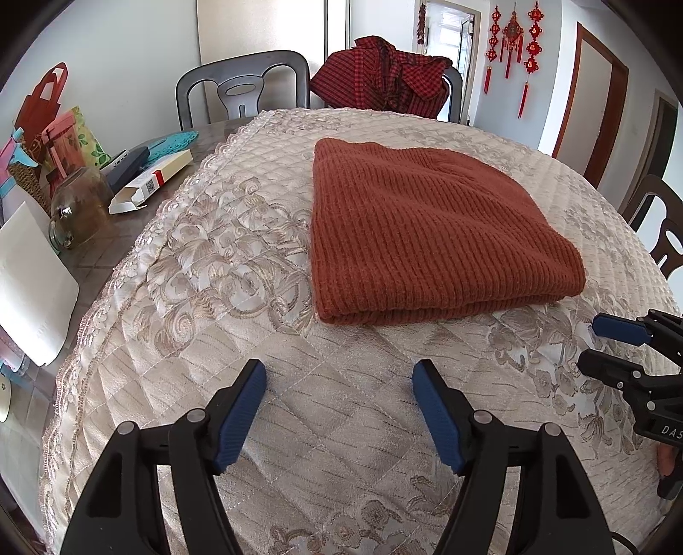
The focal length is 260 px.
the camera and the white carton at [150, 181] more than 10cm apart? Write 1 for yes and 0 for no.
1

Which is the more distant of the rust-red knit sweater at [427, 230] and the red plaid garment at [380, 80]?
The red plaid garment

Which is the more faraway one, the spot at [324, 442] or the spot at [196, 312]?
The spot at [196, 312]

